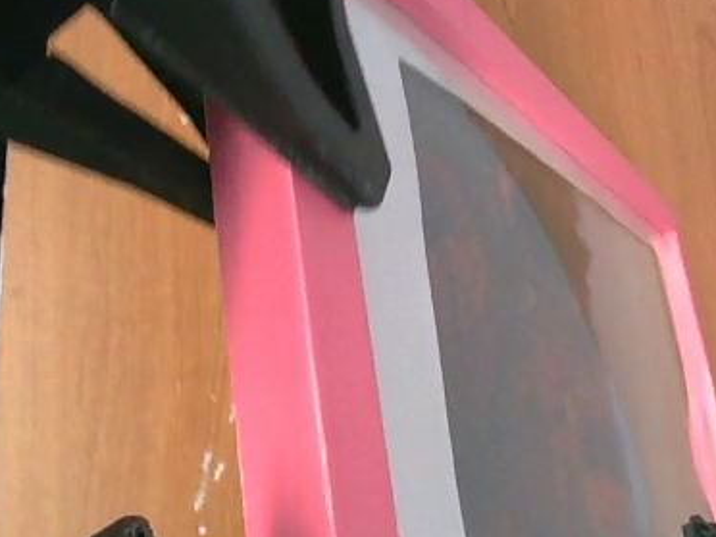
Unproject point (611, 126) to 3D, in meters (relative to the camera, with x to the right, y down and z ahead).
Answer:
(0.185, -0.104, 0.540)

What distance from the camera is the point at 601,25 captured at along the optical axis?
56.5 centimetres

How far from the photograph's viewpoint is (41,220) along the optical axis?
0.436 m

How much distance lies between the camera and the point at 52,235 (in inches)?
17.11

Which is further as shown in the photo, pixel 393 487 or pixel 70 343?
pixel 70 343

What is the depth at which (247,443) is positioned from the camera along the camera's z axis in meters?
0.135

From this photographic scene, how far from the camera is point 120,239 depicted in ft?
1.452

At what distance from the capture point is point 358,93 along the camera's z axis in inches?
5.86

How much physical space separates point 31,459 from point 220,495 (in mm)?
98

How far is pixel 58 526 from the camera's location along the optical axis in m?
0.392

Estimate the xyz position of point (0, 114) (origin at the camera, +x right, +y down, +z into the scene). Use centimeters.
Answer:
(-5.8, -2.5, 12.8)

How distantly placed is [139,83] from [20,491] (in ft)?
0.799

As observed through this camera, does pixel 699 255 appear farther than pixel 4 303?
Yes

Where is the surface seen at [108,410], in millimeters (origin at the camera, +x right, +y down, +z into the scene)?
(-134, 77, 414)

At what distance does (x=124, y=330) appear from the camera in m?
0.428

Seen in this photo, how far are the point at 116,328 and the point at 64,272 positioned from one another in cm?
4.2

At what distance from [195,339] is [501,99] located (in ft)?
0.790

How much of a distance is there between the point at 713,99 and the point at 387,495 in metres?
0.539

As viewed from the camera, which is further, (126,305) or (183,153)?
(126,305)

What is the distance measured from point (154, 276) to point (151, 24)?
34.3 centimetres

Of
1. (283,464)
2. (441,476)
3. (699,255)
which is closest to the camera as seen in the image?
(283,464)

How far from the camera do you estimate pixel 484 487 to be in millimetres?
171

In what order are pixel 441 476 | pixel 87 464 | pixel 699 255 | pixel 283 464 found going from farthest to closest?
pixel 699 255, pixel 87 464, pixel 441 476, pixel 283 464
